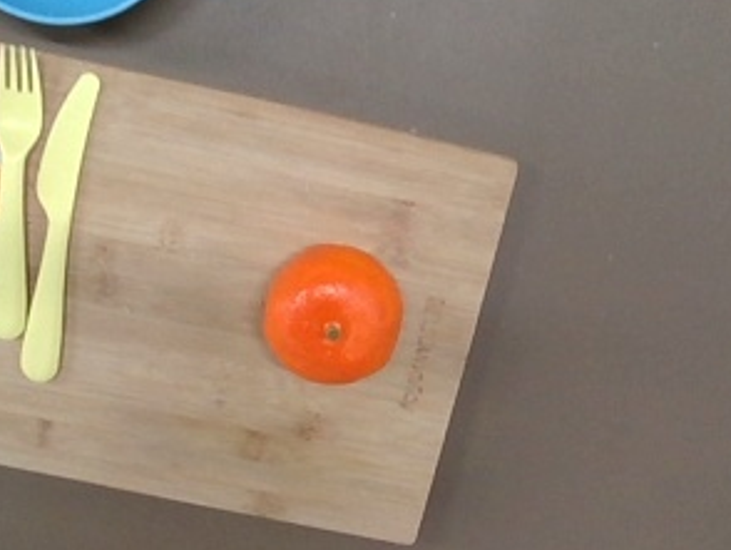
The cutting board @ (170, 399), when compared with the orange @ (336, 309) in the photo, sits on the left.
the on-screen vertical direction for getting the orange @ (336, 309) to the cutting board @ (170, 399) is down
